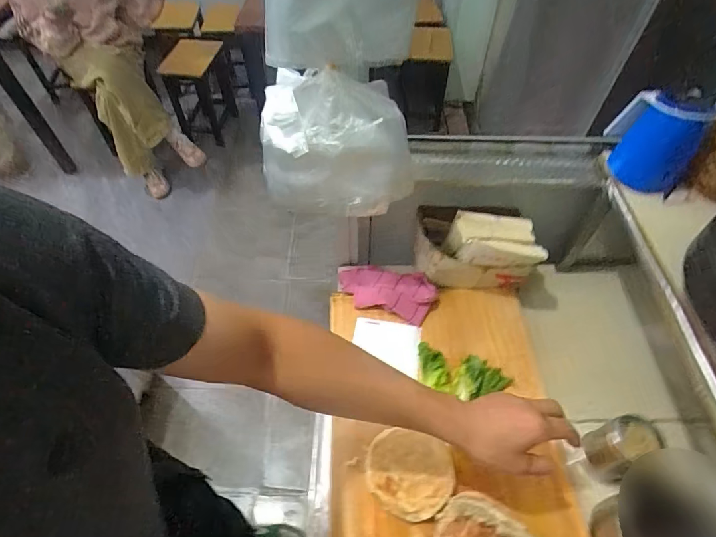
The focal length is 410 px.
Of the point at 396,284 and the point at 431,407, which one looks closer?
the point at 431,407

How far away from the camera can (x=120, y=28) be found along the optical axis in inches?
87.05

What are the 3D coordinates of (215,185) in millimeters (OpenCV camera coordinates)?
(-765, -444, 2176)

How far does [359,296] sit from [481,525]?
0.38 m

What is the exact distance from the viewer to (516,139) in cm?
70.2

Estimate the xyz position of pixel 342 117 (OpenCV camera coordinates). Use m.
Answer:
(-0.019, -0.180, 0.486)

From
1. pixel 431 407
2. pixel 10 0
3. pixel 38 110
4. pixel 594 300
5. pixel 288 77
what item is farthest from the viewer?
pixel 38 110

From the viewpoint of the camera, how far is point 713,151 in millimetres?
551

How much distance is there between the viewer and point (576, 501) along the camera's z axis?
560 millimetres

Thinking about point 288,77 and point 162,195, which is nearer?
point 288,77

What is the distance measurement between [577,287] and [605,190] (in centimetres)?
20.5

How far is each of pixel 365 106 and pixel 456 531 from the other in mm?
538

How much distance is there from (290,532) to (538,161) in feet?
3.84

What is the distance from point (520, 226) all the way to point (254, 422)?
3.797ft

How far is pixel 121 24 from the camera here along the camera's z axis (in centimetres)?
221.2

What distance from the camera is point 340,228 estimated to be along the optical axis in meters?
1.78

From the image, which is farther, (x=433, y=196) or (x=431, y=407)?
(x=433, y=196)

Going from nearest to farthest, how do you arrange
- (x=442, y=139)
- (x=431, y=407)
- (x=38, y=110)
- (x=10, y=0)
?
(x=431, y=407), (x=442, y=139), (x=10, y=0), (x=38, y=110)

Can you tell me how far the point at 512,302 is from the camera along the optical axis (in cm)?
73.5

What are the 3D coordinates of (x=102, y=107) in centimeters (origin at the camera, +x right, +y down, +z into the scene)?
(-126.6, -79.8, 199.3)

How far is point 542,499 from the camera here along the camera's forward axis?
570mm

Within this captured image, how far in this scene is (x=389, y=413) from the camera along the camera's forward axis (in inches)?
17.18

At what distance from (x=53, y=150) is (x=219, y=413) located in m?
1.89
